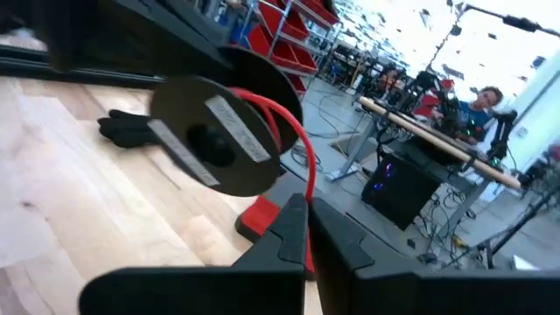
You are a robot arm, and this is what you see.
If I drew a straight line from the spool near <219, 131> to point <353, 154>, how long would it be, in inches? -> I get 108.9 inches.
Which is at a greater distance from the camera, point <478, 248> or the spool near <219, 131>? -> Point <478, 248>.
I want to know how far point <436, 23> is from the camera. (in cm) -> The camera is 421.5 centimeters from point <436, 23>.
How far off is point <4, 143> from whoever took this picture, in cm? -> It's about 28.8 centimeters away.
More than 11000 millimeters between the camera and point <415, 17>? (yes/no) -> no
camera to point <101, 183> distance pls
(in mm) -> Roughly 300 millimeters from the viewpoint.
